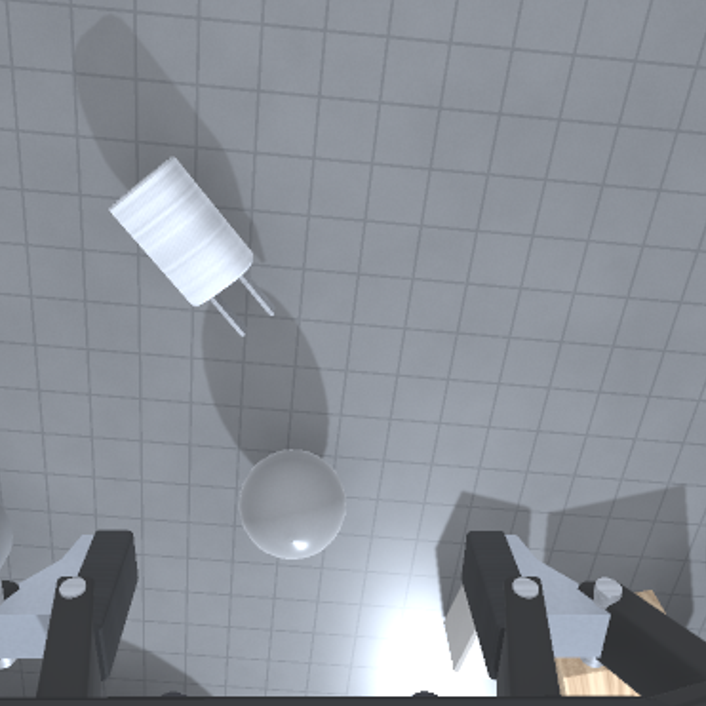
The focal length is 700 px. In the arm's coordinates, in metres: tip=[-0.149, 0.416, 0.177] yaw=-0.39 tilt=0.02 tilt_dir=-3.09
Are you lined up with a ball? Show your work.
Ball: pixel (292, 505)
Where the gripper would land: (308, 324)
Error right in the image ≈ -0.004 m
Error up in the image ≈ -0.053 m
Image right, in the arm's axes = (cos(yaw), sin(yaw)) = (cos(-0.39), sin(-0.39)) = (0.925, -0.380)
Image up, in the arm's axes = (-sin(yaw), cos(yaw)) = (0.380, 0.925)
Move = error right × image right + error up × image up = -0.004 × (0.925, -0.380) + (-0.053) × (0.380, 0.925) = (-0.024, -0.048) m
Target = tip + move = (-0.149, 0.416) + (-0.024, -0.048) = (-0.173, 0.368) m
Distance to move = √((-0.024)² + (-0.048)²) = 0.054 m
Lined up (within 0.02 m)? 0.054 ≥ 0.02, so no
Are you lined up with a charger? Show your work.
Charger: pixel (187, 238)
Where the gripper would land: (308, 324)
Error right in the image ≈ -0.037 m
Error up in the image ≈ 0.038 m
Image right, in the arm's axes = (cos(yaw), sin(yaw)) = (cos(-0.39), sin(-0.39)) = (0.925, -0.380)
Image up, in the arm's axes = (-sin(yaw), cos(yaw)) = (0.380, 0.925)
Move = error right × image right + error up × image up = -0.037 × (0.925, -0.380) + 0.038 × (0.380, 0.925) = (-0.020, 0.049) m
Target = tip + move = (-0.149, 0.416) + (-0.020, 0.049) = (-0.169, 0.465) m
Distance to move = √((-0.020)² + 0.049²) = 0.053 m
Lined up (within 0.02 m)? 0.053 ≥ 0.02, so no
